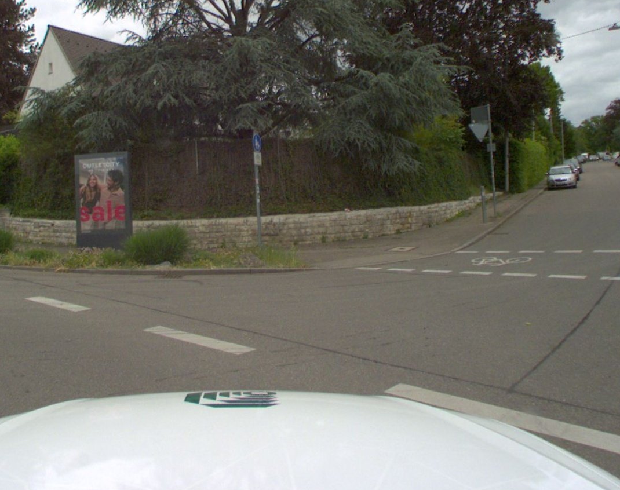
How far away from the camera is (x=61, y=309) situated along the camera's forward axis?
708 centimetres

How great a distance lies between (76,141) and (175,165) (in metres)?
3.30

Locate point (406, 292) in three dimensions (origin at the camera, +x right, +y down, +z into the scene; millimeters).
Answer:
(1303, 629, 8491)

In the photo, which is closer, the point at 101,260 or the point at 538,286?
the point at 538,286

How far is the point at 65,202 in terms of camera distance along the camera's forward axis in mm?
17296

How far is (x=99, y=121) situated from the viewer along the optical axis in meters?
14.8

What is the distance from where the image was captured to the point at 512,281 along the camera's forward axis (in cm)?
921

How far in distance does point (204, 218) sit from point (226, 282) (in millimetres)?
6740

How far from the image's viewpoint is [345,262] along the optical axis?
40.5 feet

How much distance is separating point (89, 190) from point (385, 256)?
7127mm

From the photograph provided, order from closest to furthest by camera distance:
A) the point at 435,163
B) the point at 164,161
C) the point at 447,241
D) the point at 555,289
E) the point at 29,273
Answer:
the point at 555,289 < the point at 29,273 < the point at 447,241 < the point at 164,161 < the point at 435,163

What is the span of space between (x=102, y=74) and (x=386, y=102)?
8.53 metres

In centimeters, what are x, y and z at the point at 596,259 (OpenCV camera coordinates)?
(499, 19, 1107)

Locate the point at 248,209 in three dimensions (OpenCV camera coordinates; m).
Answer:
(-1.87, -1.02, 16.34)

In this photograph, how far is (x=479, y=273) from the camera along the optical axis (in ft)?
33.2

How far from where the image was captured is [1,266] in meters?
11.6

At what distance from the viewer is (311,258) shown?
43.3 ft

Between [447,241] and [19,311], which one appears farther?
[447,241]

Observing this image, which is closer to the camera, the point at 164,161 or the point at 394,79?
the point at 164,161

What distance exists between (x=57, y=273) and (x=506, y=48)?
29464mm

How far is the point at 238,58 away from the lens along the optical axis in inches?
557

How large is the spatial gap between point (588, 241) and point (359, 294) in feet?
26.3

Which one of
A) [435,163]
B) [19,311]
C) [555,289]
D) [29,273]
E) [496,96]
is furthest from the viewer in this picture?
[496,96]
